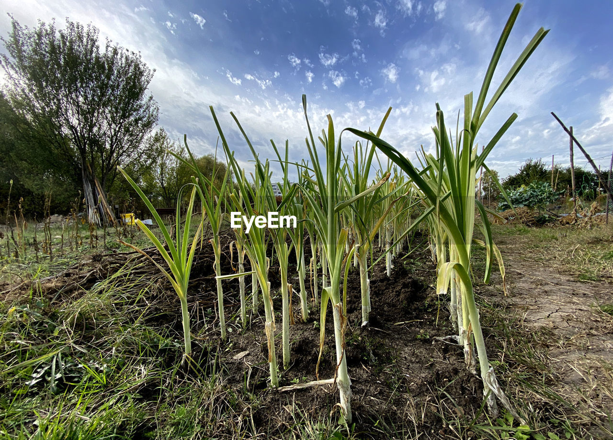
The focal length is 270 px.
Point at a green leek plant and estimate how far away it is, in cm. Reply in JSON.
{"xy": [464, 190], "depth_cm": 55.0}
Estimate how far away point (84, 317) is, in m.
0.74
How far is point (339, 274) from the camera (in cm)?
55.6
